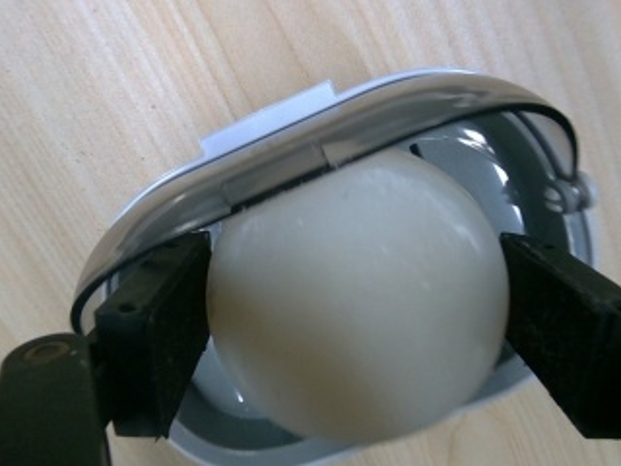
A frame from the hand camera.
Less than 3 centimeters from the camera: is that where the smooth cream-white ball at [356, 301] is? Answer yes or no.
no
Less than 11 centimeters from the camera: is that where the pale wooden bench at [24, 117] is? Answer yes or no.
no
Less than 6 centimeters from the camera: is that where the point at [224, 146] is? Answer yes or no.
no
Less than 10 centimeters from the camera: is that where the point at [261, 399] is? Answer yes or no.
yes
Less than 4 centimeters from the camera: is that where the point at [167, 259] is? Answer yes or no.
no
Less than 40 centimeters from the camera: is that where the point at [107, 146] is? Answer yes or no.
yes
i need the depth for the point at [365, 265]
about 7.4 centimeters
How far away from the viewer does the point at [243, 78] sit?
about 14.0 centimeters
